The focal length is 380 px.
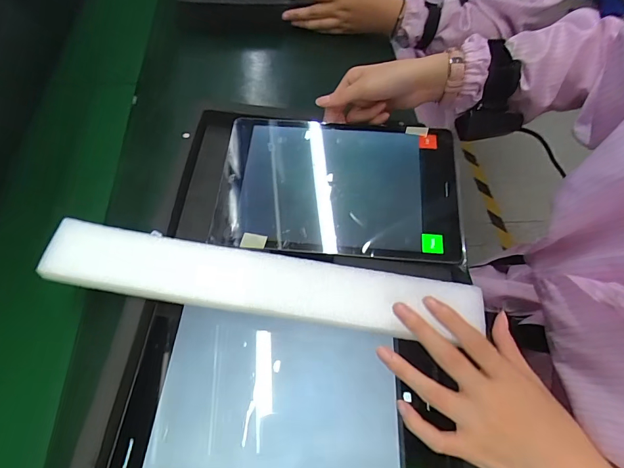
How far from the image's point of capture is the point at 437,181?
39.5 cm

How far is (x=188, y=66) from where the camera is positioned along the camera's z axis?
1.883ft

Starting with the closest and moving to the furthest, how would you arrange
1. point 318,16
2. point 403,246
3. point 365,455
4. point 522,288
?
point 365,455, point 403,246, point 522,288, point 318,16

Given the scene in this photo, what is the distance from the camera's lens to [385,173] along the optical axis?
405 millimetres

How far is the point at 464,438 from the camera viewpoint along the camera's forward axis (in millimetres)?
264

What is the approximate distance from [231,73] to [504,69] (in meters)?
0.37

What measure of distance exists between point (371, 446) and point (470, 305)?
0.461 ft

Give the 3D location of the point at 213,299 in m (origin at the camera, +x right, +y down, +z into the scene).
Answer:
(-0.082, 0.055, 0.318)

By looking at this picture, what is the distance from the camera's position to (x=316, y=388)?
322mm

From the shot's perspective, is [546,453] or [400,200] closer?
[546,453]

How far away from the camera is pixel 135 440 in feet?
0.96

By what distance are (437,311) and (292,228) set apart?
166mm

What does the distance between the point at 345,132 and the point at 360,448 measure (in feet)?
1.02

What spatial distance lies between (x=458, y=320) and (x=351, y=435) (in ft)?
0.42

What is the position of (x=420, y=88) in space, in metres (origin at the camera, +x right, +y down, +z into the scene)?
(0.114, -0.154, 0.402)

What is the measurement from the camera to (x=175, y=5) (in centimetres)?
58.3

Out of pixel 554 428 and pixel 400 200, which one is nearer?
pixel 554 428

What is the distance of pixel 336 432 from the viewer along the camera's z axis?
30.6cm

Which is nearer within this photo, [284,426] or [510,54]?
[284,426]

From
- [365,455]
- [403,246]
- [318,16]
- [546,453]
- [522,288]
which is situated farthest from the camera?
[318,16]

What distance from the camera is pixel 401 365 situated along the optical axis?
0.944ft

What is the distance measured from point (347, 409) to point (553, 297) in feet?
0.65

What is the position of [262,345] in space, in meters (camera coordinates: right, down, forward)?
(-0.043, 0.097, 0.331)
